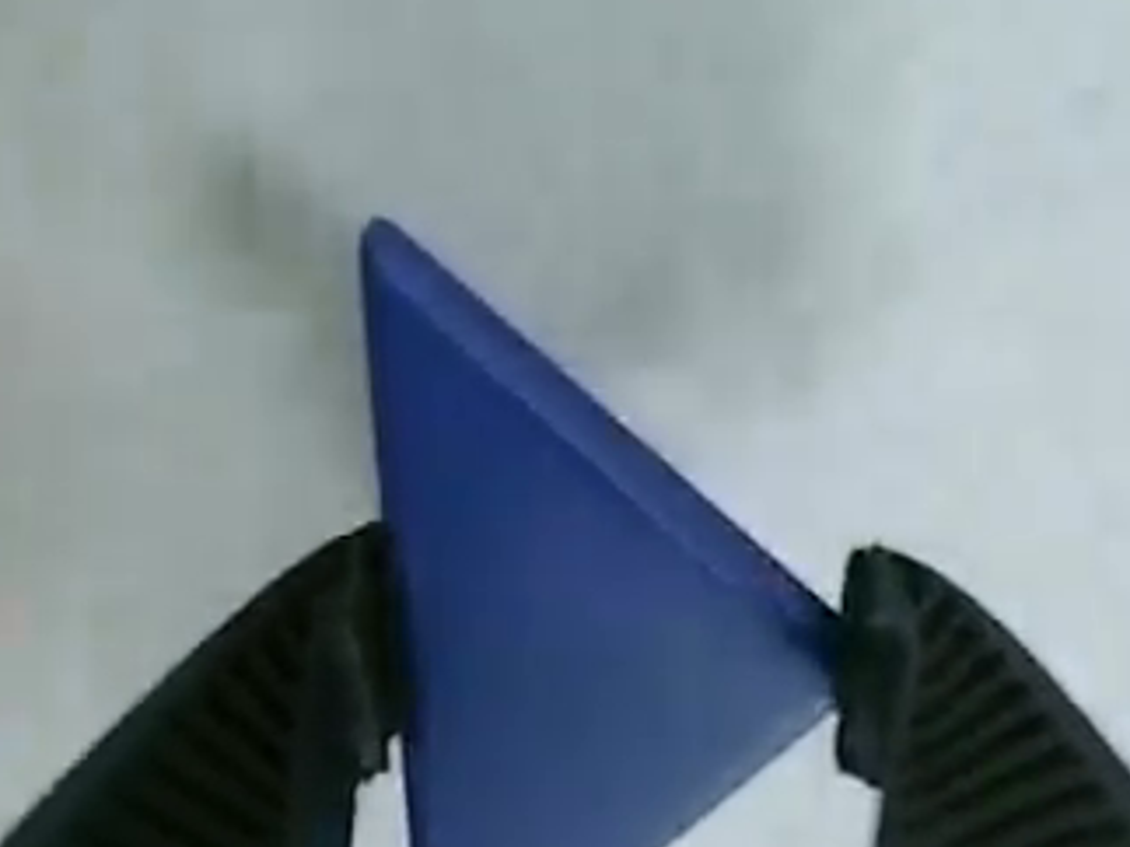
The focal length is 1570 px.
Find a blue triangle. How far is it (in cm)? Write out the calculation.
Location: (610, 656)
Opposite edges: (409, 624), (806, 590)
Size in pixels = √((806 − 409)² + (624 − 590)²) = 398 px
Actual size ≈ 3.1 cm
Depth = focal length × actual size ÷ size in pixels = 1570 × 3.1 ÷ 398 = 12.2 cm
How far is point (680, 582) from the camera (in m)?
0.12
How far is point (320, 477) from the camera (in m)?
0.15
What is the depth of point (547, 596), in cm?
12.2
